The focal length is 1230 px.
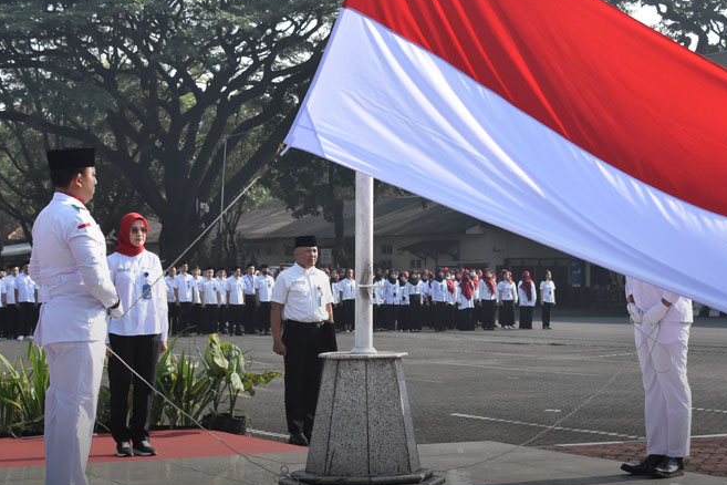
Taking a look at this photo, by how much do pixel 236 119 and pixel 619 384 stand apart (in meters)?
36.2

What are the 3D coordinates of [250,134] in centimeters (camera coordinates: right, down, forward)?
(-495, -473, 5392)

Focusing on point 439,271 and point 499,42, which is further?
point 439,271

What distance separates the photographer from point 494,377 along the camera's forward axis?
60.7ft

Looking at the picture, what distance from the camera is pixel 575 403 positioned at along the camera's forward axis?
14549mm

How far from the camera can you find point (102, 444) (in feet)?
32.3

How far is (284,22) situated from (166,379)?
32.8 m

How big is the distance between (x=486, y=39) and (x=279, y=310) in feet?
14.6

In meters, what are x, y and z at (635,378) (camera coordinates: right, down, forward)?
(3.99, 1.98, 18.00)

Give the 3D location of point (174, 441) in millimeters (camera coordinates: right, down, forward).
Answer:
(-1524, 1599, 10045)

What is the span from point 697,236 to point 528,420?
636 cm

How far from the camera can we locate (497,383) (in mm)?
17262

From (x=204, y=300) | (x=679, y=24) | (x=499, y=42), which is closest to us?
(x=499, y=42)

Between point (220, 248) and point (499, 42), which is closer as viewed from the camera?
point (499, 42)

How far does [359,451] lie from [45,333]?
1928 millimetres

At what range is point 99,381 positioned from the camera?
6971 mm

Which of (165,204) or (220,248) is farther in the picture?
(220,248)

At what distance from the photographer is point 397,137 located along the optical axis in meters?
6.47

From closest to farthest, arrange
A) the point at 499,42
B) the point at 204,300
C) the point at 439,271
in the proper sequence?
the point at 499,42 → the point at 204,300 → the point at 439,271

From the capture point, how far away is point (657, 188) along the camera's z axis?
6.69 meters

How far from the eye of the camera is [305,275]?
415 inches

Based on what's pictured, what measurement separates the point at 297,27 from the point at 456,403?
29.6m

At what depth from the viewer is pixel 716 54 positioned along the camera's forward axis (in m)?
51.4
